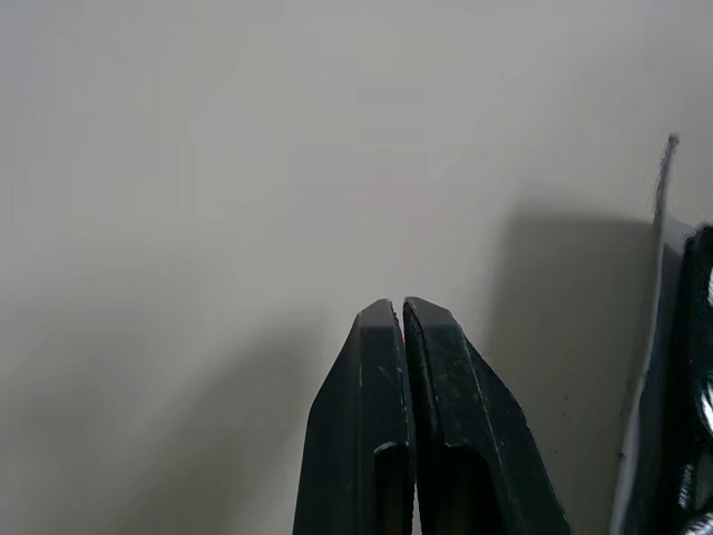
Query: distance camera the surface at 685,313
(in centimeters) Roughly is fine. Leave out the unit.
Result: 11
Query: Okay, the surface at 461,407 versus the surface at 699,292: which one's closer to the camera?
Result: surface at 461,407
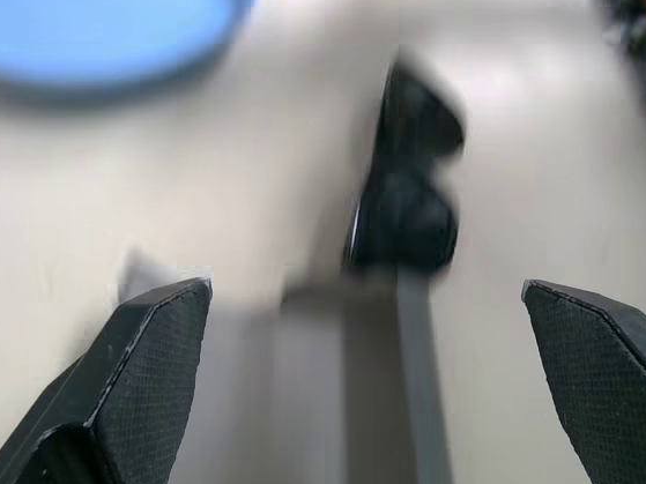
Query: distance camera the surface at 163,418
(in centimeters) Roughly is fine. Leave out the unit.
Result: 7
Query: Okay, the surface at 409,356 versus the surface at 120,422: which one's closer to the camera?
Result: surface at 120,422
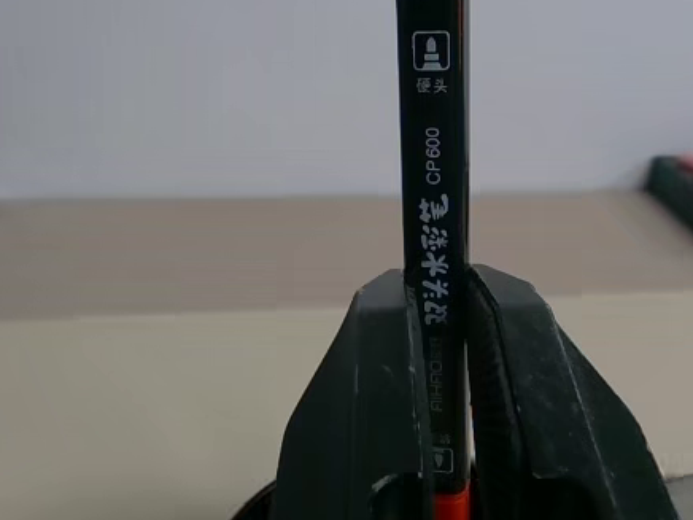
Query: distance camera the surface at 439,86
(in centimeters) Roughly is fine. Leave out the unit.
Result: 9
Query: Okay, the surface at 472,294 versus the surface at 671,239: which one's closer to the camera?
Result: surface at 472,294
